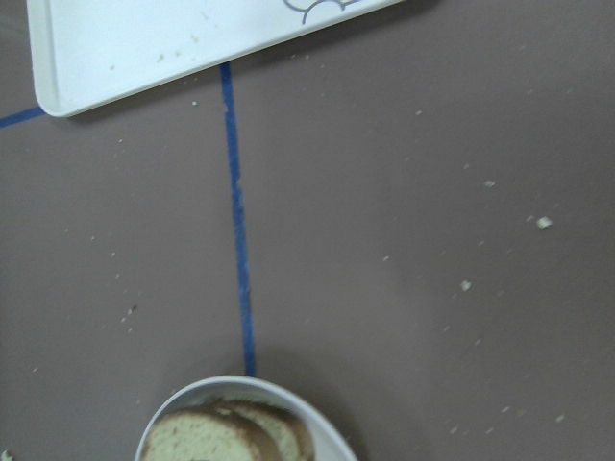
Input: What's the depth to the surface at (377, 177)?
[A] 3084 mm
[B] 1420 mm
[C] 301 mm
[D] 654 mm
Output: C
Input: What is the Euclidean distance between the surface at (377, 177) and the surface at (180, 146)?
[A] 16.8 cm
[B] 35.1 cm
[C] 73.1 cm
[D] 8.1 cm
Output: A
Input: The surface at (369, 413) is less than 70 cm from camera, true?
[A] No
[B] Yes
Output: B
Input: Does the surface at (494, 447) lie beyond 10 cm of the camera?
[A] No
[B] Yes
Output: B
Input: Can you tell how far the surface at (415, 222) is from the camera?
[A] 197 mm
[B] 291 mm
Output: B
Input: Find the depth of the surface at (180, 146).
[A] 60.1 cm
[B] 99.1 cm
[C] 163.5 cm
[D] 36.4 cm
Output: D
